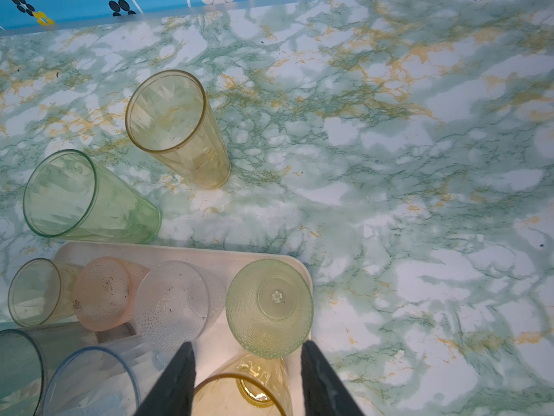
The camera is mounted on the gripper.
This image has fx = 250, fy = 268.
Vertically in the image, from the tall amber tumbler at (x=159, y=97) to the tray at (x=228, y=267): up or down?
down

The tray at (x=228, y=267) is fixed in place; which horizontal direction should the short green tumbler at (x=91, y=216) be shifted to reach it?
right

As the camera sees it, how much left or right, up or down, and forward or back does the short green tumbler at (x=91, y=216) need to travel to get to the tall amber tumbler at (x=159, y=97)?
0.053 m to the right, 0.117 m up, 0.029 m forward

